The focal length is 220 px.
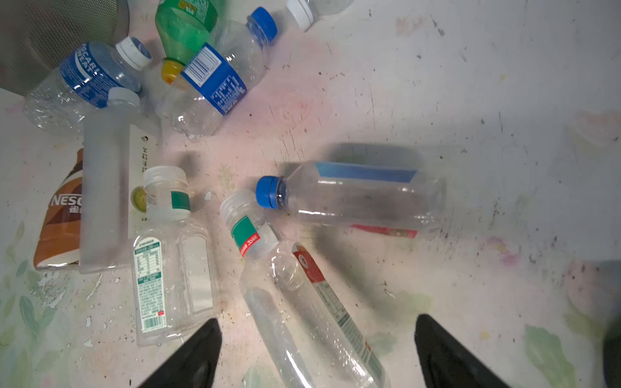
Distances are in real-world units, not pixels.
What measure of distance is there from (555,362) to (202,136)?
1.343 feet

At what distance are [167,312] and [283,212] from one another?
0.438ft

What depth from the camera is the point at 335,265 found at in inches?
8.84

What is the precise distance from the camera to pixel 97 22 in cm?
30.2

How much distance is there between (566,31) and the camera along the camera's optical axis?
8.14 inches

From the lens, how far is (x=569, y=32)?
20.6 cm

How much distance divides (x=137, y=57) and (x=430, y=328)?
15.48 inches

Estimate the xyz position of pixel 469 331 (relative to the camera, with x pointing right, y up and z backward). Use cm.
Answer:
(13.5, -10.6, -19.2)

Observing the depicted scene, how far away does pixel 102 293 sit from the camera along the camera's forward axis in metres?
0.284

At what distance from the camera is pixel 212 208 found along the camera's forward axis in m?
0.264

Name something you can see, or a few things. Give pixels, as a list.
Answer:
- blue-cap bottle (363,195)
- long clear red-label bottle (302,302)

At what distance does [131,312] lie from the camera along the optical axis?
0.270 m

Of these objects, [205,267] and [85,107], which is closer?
[205,267]

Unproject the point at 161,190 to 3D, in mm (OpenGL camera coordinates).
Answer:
(-163, 12, -230)

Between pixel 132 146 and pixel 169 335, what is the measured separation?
7.85 inches

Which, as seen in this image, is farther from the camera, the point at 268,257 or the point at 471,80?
the point at 471,80

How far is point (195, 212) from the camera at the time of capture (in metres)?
0.269

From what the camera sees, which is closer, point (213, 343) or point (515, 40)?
point (213, 343)
